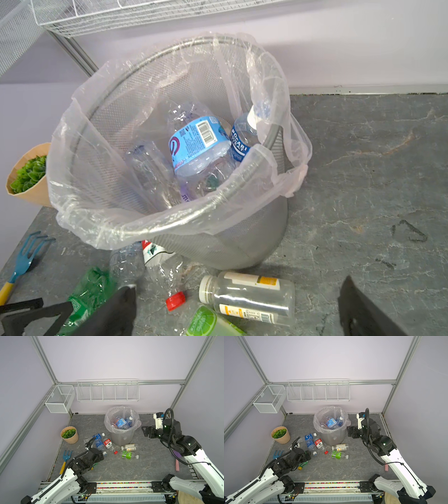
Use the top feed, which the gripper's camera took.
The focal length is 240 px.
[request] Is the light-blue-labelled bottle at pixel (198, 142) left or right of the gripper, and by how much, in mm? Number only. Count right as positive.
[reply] -50
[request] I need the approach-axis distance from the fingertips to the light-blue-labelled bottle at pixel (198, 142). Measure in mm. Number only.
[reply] 251
